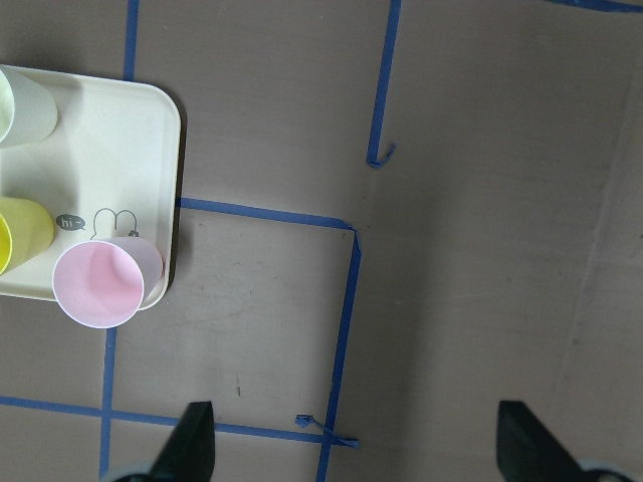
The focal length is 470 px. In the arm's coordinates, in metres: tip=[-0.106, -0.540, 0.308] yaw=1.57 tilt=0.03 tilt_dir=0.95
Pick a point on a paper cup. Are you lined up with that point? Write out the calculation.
Paper cup: at (103, 278)
Where the gripper would land: (331, 259)
Offset right in the image: about -0.221 m
Offset up in the image: about -0.010 m
Image right, in the arm's axes = (cos(yaw), sin(yaw)) = (cos(1.57), sin(1.57)) = (0.001, 1.000)
Image up, in the arm's axes = (-sin(yaw), cos(yaw)) = (-1.000, 0.001)
Move = offset right * image right + offset up * image up = -0.221 * (0.001, 1.000) + (-0.010) * (-1.000, 0.001) = (0.010, -0.221) m
New position = tip + move = (-0.106, -0.540) + (0.010, -0.221) = (-0.096, -0.761) m
Distance to move = sqrt(0.010^2 + (-0.221)^2) = 0.221 m
Lined up (within 0.02 m)? 0.221 >= 0.02, so no
